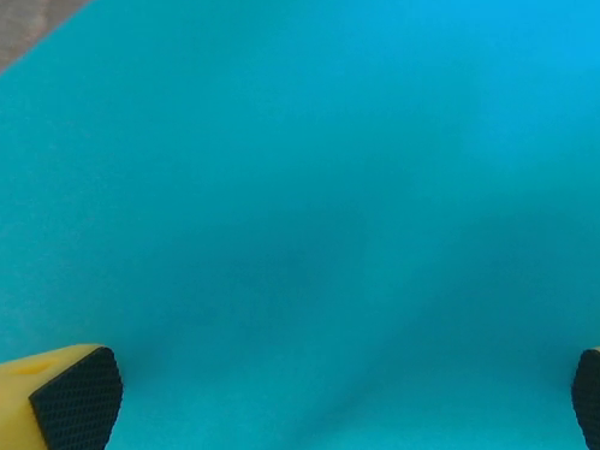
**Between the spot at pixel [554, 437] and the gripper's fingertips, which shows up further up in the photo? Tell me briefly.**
The gripper's fingertips are further up in the photo.

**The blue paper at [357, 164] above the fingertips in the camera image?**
Yes.

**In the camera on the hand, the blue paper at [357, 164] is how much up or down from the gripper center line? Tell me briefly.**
Jog 3.8 cm up.

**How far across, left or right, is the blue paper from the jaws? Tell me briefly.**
Should be 0.2 cm to the right.

